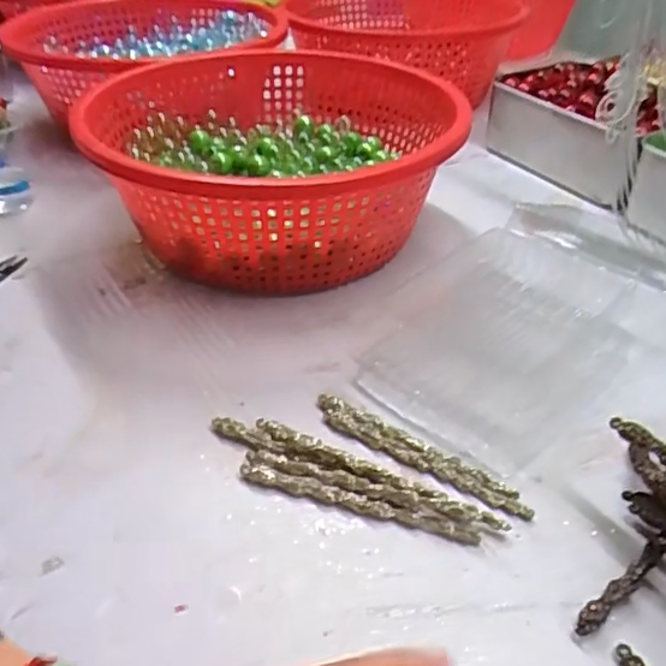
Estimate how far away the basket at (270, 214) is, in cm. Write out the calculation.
Edge pixels: (69, 128), (471, 128)
Real size ≈ 40.6 cm
Size in the image = 471 - 69 = 402 px
Focal length ≈ 680 px
Depth = focal length * real size / size in the image = 680 * 40.6 / 402 = 68.7 cm
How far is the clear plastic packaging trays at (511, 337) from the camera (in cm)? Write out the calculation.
Edge pixels: (564, 252), (449, 447)
Real size ≈ 17.8 cm
Size in the image = sqrt((564 - 449)^2 + (447 - 252)^2) = 226 px
Depth = focal length * real size / size in the image = 680 * 17.8 / 226 = 53.6 cm
